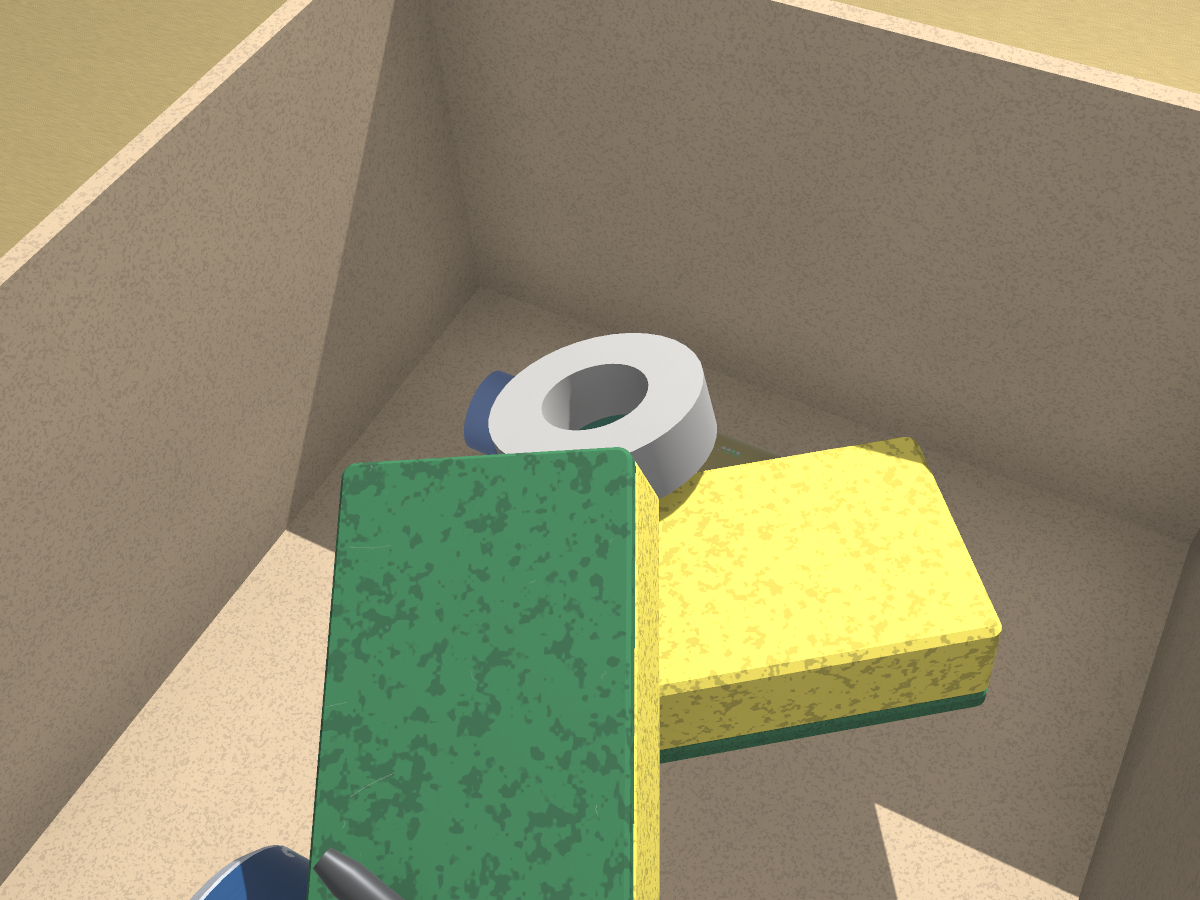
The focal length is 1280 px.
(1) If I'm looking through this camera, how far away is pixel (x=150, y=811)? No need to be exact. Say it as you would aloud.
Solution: sixteen inches
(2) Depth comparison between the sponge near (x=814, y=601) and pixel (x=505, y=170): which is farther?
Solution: pixel (x=505, y=170)
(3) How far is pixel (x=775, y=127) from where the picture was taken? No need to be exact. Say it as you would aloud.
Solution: fifteen inches
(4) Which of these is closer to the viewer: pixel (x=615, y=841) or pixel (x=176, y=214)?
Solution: pixel (x=615, y=841)
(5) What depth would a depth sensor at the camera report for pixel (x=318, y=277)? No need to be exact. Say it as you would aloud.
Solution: seventeen inches
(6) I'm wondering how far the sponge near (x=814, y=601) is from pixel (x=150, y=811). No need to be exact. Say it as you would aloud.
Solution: nine inches
